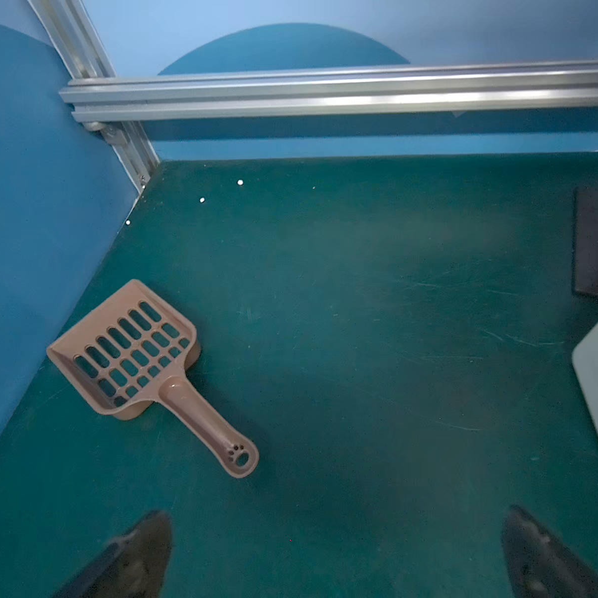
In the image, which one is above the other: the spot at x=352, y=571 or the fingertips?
The fingertips
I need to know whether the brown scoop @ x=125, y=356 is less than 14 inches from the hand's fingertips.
Yes
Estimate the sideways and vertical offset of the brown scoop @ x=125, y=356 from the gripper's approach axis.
Left 6.8 inches, down 2.5 inches
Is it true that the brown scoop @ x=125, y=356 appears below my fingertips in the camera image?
No
